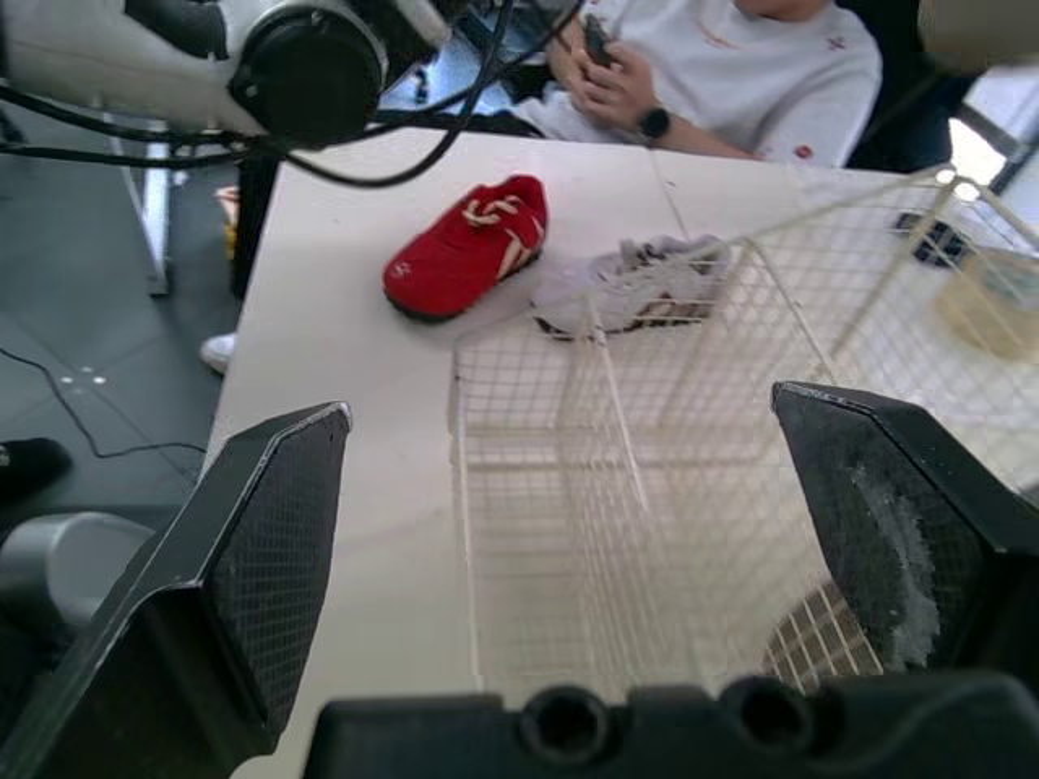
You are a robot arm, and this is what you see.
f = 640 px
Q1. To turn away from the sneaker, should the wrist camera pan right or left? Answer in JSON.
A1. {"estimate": "right"}

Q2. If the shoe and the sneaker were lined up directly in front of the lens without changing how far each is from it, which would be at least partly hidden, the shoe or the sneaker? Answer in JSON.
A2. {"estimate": "the sneaker"}

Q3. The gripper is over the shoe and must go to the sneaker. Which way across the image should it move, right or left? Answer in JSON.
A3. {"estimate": "left"}

